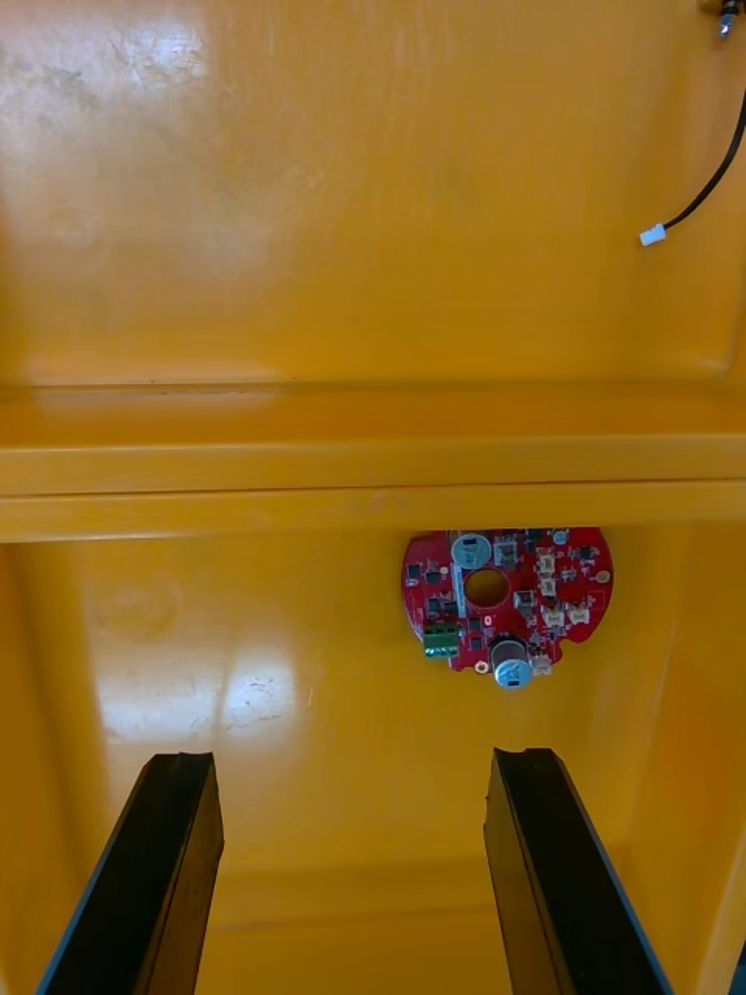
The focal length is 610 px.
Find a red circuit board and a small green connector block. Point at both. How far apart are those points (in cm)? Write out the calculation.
Red circuit board: at (582, 579), depth ≈ 26.3 cm
Small green connector block: at (439, 641), depth ≈ 26.8 cm
Offset in the image plane ≈ 6.7 cm
Depth offset = 26.8 - 26.3 = 0.5 cm
Straight-line distance = sqrt(offset in the image plane^2 + depth offset^2) = sqrt(6.7^2 + 0.5^2) = 6.7 cm
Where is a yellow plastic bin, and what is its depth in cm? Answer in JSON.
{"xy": [241, 319], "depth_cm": 22.8}
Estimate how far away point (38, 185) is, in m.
0.208
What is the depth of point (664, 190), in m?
0.224
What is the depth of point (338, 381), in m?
0.239
